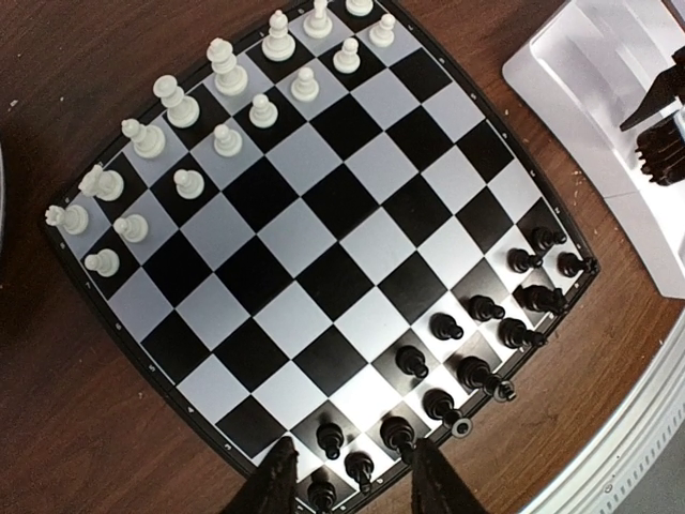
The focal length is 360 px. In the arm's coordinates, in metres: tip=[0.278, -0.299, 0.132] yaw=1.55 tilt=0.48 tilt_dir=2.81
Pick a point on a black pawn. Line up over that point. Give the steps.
Black pawn: at (445, 329)
Going straight down, the gripper lands at: (326, 366)
Gap right in the image ~ 0.066 m
Gap up in the image ~ 0.020 m
Image right, in the arm's axes = (cos(yaw), sin(yaw)) = (cos(1.55), sin(1.55)) = (0.021, 1.000)
Image up, in the arm's axes = (-sin(yaw), cos(yaw)) = (-1.000, 0.021)
Move = gap right * image right + gap up * image up = 0.066 * (0.021, 1.000) + 0.020 * (-1.000, 0.021) = (-0.019, 0.066) m
Goal = tip + move = (0.278, -0.299) + (-0.019, 0.066) = (0.259, -0.233) m
Distance to move = sqrt((-0.019)**2 + 0.066**2) = 0.069 m
Already lined up (within 0.02 m)? 0.069 >= 0.02, so no
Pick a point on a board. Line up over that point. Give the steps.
Board: at (272, 293)
Going straight down, the gripper lands at: (326, 366)
Gap right in the image ~ -0.030 m
Gap up in the image ~ 0.040 m
Image right, in the arm's axes = (cos(yaw), sin(yaw)) = (cos(1.55), sin(1.55)) = (0.021, 1.000)
Image up, in the arm's axes = (-sin(yaw), cos(yaw)) = (-1.000, 0.021)
Move = gap right * image right + gap up * image up = -0.030 * (0.021, 1.000) + 0.040 * (-1.000, 0.021) = (-0.041, -0.029) m
Goal = tip + move = (0.278, -0.299) + (-0.041, -0.029) = (0.237, -0.328) m
Distance to move = sqrt((-0.041)**2 + (-0.029)**2) = 0.050 m
Already lined up (within 0.02 m)? 0.050 >= 0.02, so no
